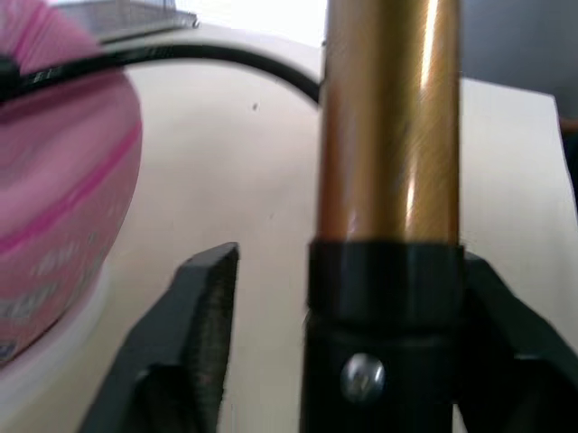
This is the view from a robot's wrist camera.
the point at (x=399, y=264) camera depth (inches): 2.5
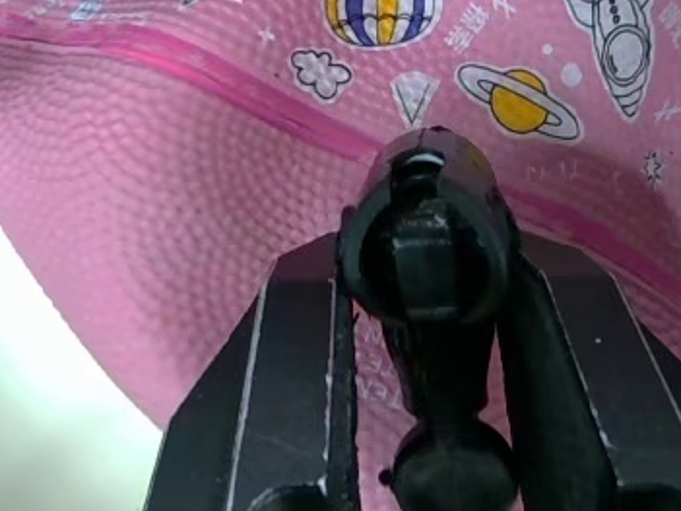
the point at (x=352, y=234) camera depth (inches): 3.4
